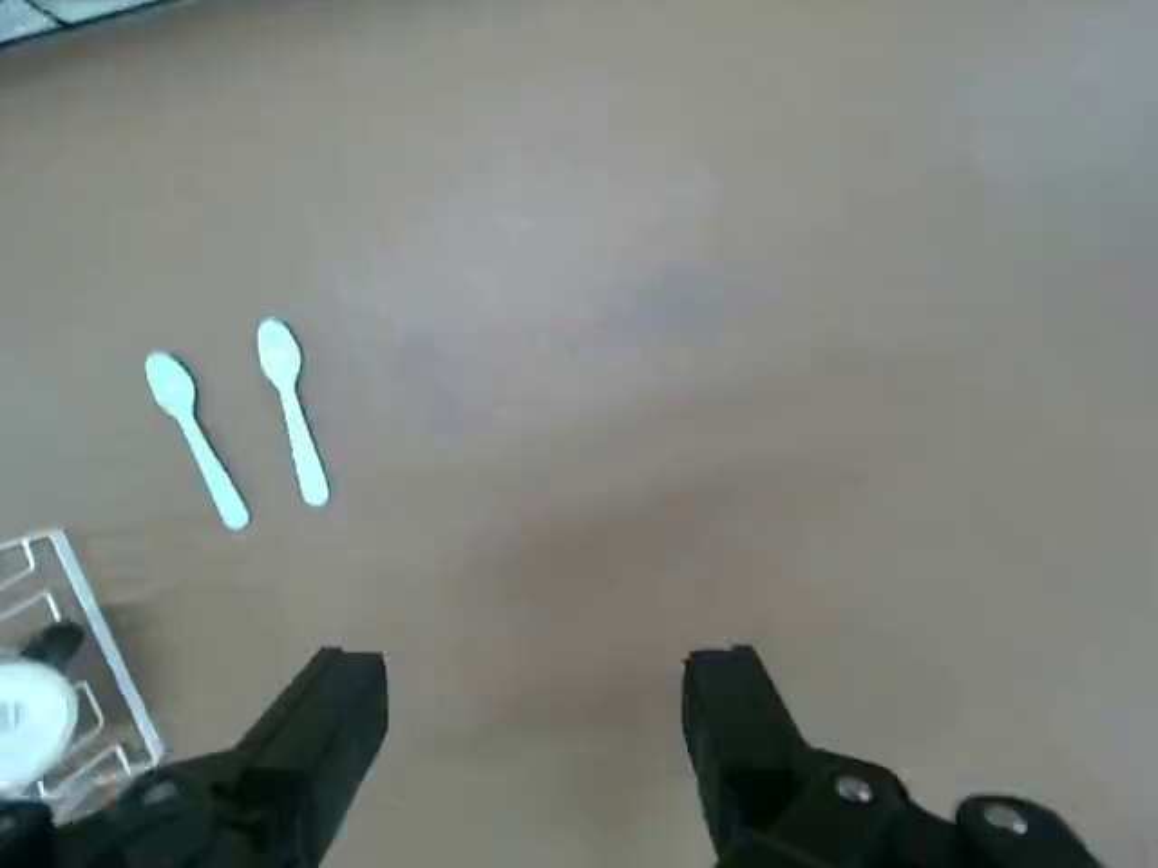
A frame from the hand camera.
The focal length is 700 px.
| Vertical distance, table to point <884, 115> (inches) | 0.0 |
